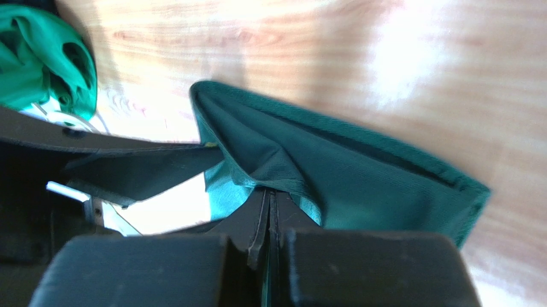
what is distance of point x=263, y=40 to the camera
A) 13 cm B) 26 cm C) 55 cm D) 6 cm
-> A
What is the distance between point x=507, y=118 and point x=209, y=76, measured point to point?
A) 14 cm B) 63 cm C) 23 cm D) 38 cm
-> A
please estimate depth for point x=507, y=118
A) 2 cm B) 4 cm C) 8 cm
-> C
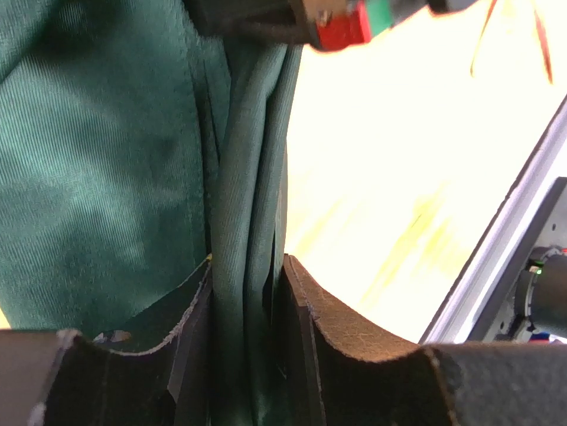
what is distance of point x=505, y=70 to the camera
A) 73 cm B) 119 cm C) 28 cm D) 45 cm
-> C
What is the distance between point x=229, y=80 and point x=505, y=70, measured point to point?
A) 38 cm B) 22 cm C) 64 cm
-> B
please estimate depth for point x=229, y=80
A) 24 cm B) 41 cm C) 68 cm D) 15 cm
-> D
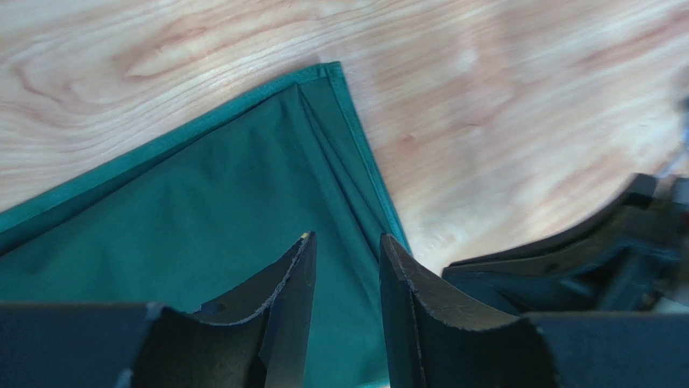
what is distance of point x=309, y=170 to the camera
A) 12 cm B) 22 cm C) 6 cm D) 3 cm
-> B
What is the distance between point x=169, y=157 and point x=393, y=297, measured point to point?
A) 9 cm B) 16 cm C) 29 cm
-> B
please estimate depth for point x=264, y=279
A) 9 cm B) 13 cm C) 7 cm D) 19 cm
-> A
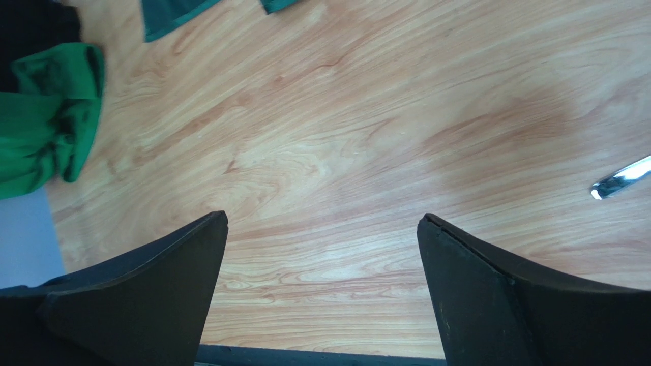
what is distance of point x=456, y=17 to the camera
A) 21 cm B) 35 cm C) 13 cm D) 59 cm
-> A
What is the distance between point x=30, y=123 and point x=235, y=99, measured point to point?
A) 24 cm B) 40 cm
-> B
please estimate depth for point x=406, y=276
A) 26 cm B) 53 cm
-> A
